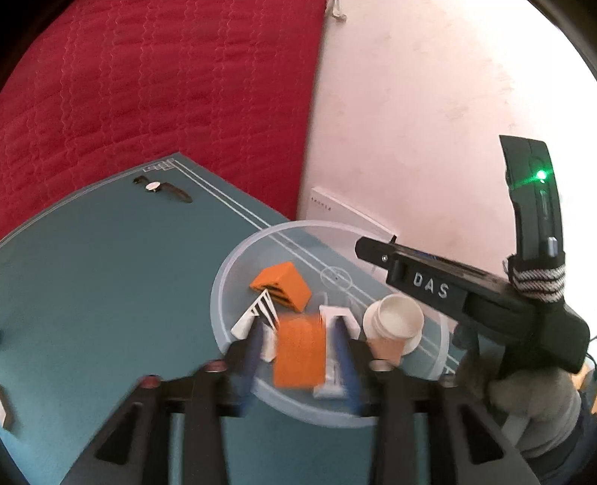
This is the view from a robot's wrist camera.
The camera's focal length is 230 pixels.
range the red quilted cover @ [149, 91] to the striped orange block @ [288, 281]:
21.5 inches
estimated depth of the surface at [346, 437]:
5.0 inches
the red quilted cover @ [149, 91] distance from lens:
14.7 inches
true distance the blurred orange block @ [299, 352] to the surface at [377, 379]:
2.0 inches
